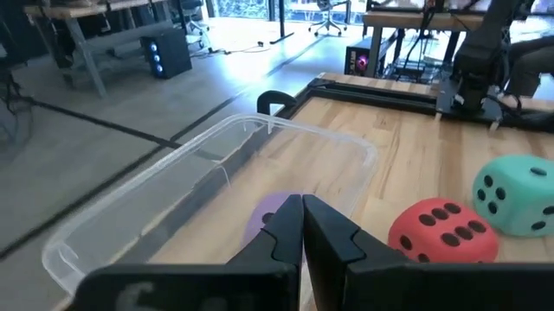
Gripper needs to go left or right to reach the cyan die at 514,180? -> Right
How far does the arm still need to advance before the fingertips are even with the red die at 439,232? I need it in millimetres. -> 143 millimetres
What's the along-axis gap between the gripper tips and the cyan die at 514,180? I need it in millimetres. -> 217 millimetres
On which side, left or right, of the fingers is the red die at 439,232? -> Right
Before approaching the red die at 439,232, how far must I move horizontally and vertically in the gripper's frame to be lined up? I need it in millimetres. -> Right 152 millimetres, then down 111 millimetres
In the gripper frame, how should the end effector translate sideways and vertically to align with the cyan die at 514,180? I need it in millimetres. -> Right 281 millimetres, then down 87 millimetres
